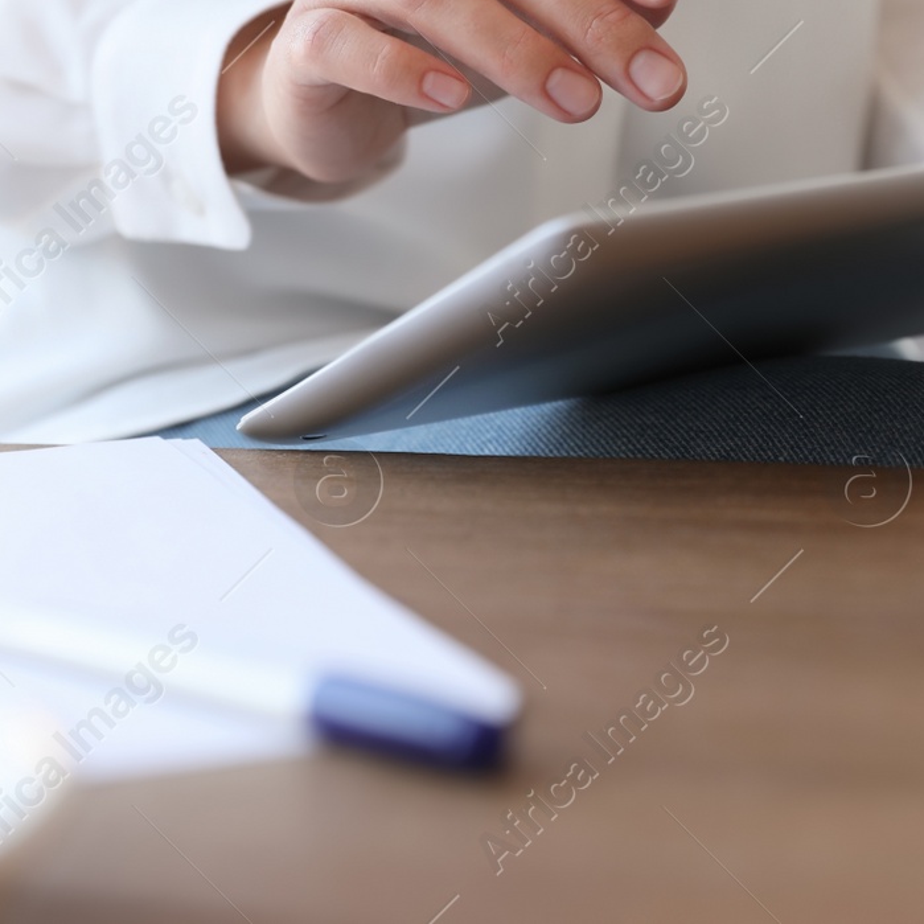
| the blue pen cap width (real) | 1 cm. |
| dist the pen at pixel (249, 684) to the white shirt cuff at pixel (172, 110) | 27 cm. |
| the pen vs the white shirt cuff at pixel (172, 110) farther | The white shirt cuff. |
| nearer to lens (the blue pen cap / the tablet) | The blue pen cap. |
